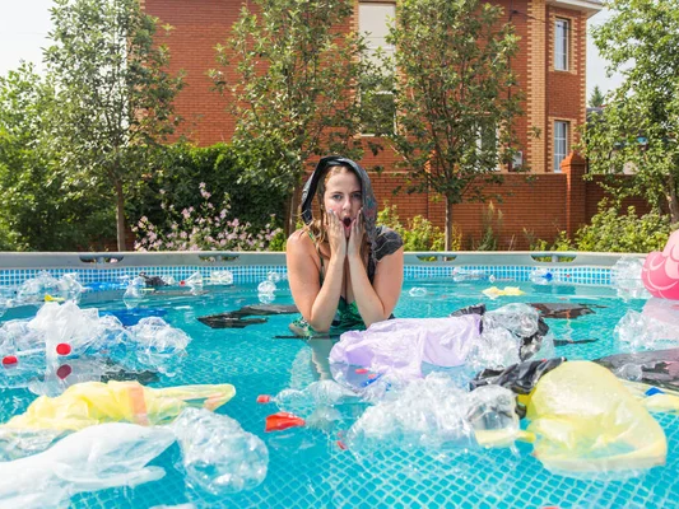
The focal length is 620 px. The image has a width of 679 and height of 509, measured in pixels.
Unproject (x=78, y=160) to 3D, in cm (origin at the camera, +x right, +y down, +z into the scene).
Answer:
(-393, -141, 928)

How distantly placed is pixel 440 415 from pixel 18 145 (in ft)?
35.2

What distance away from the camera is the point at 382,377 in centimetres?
292

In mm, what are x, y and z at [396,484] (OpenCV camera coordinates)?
(176, 707, 1912)

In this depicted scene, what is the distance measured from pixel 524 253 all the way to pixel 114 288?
5.36 metres

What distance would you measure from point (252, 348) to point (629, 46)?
11.3m

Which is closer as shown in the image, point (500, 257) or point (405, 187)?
point (500, 257)

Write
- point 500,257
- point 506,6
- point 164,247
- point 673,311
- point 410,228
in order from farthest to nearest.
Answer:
point 506,6 → point 410,228 → point 164,247 → point 500,257 → point 673,311

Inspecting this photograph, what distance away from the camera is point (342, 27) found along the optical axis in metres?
15.7

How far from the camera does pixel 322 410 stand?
260 centimetres

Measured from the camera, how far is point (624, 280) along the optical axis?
7553 mm

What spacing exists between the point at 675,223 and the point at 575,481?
37.0ft

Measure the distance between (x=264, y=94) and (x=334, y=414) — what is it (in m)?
8.21

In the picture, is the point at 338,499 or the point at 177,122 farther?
the point at 177,122

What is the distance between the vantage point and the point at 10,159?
10.6 meters

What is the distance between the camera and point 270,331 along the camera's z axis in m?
4.63

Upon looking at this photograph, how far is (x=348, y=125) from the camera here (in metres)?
10.2

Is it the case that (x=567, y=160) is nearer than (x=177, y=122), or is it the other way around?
(x=177, y=122)

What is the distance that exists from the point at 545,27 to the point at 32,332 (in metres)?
16.5

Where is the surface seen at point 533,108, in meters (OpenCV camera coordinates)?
(5.23, -3.94, 16.87)

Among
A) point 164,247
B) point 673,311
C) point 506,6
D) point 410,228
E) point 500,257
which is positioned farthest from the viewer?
point 506,6

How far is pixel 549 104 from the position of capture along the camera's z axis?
17163mm

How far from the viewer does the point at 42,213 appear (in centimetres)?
1074
